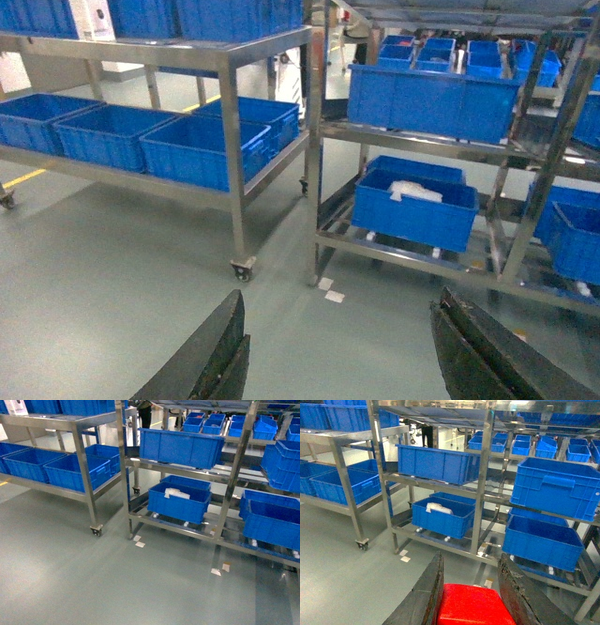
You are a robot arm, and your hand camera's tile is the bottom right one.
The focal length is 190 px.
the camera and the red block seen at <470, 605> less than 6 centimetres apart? no
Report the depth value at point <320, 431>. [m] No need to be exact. It's about 1.33 metres away.
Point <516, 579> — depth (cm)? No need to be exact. 8 centimetres.
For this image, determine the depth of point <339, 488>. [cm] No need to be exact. It's roughly 137 centimetres from the lens.
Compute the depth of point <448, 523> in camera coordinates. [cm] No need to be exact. It's roughly 129 centimetres from the lens.
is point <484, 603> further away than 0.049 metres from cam yes
